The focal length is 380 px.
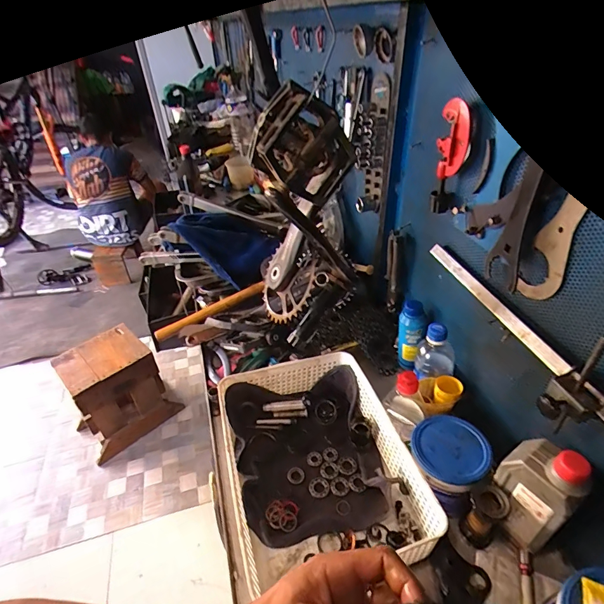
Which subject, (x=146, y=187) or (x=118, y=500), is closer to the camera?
(x=118, y=500)

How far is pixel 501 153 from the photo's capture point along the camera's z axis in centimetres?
45.8

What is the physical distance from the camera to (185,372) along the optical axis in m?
1.89

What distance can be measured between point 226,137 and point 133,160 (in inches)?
24.43

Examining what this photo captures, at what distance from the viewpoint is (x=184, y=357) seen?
6.408 feet

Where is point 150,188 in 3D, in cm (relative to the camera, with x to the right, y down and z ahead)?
(-101.7, -76.1, 255.8)

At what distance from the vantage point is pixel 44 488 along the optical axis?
1.48 meters

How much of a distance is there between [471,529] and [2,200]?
9.285ft

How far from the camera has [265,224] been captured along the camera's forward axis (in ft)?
3.34

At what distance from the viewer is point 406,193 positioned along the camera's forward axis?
2.325 feet

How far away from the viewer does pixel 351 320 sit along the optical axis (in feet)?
2.60

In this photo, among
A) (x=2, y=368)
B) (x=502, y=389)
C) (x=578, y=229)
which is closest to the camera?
(x=578, y=229)

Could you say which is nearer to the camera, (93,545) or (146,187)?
(93,545)

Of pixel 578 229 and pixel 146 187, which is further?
pixel 146 187

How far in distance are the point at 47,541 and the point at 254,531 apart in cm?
122.9

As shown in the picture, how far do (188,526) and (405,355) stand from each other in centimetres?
109.4

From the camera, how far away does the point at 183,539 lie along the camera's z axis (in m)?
1.31

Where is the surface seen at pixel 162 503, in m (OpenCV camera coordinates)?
(-0.514, 0.743, 1.404)

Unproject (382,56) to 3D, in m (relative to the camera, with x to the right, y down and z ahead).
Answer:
(0.138, -0.421, 0.651)

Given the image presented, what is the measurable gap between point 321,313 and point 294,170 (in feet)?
0.71

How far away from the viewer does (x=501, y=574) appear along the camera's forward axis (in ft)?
1.58

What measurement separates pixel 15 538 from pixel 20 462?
1.122 ft

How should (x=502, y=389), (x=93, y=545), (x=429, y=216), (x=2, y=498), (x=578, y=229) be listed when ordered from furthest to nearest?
(x=2, y=498)
(x=93, y=545)
(x=429, y=216)
(x=502, y=389)
(x=578, y=229)
